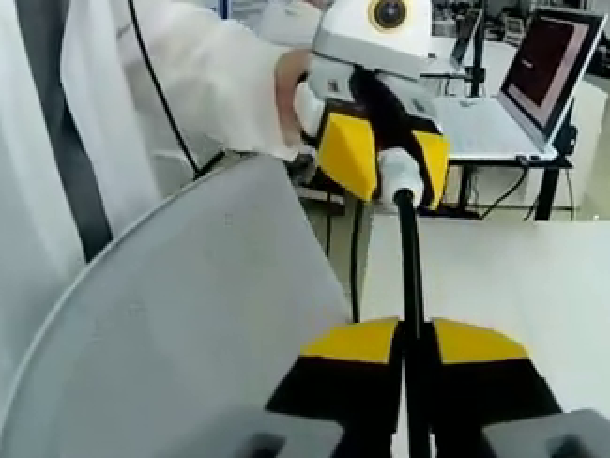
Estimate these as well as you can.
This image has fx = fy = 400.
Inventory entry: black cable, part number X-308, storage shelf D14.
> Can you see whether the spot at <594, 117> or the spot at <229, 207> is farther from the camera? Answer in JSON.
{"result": "spot at <594, 117>"}
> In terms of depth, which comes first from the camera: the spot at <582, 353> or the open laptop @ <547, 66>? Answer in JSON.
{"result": "spot at <582, 353>"}
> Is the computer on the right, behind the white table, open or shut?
Open
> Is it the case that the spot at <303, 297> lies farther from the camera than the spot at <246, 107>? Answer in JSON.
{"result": true}
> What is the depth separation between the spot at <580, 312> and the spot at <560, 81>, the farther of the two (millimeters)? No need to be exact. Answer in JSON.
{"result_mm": 70}
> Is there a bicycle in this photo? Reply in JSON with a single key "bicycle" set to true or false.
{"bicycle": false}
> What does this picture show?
A gripper with black and yellow fingers holds a black cable, while a similar gripper in someone's hand holds the cable's white end, with tables and a laptop behind.
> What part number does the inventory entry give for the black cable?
The part number given for the black cable is X-308.
